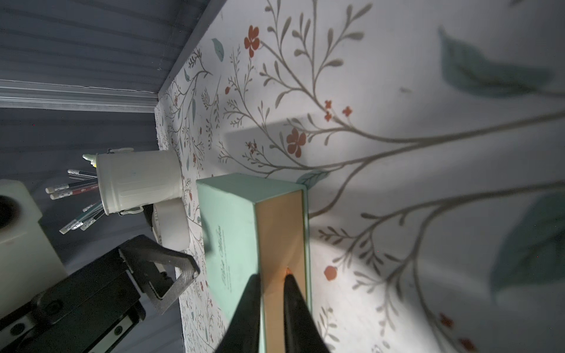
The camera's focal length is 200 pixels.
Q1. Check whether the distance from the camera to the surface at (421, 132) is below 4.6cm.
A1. no

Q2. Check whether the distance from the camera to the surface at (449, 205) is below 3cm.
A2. no

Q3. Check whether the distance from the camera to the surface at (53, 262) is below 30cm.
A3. yes

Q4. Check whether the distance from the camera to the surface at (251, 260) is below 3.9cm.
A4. no

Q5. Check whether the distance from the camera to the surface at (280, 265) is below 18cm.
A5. yes

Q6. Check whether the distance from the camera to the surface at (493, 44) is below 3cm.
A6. no

